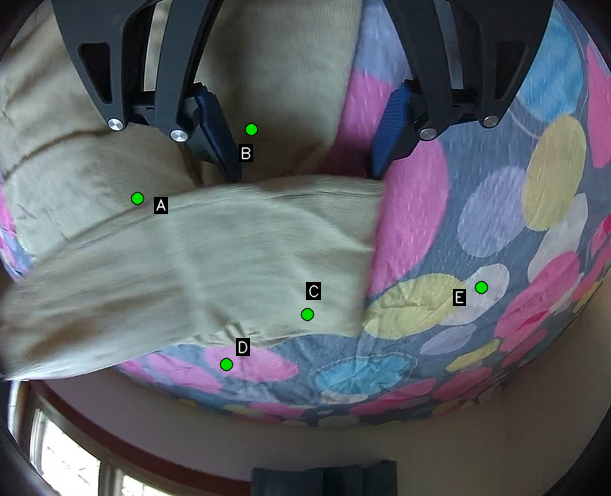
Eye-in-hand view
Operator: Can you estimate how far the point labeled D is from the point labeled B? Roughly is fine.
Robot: The distance is about 307 millimeters.
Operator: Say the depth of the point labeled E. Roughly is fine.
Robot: Looks like 173 millimeters.
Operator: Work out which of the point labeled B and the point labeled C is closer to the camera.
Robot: The point labeled B is closer to the camera.
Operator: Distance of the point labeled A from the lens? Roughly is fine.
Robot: About 120 millimeters.
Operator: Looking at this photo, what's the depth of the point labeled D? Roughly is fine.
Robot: The camera is 288 millimeters from the point labeled D.
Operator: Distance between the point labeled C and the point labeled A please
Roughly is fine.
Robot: Estimated: 154 millimeters.
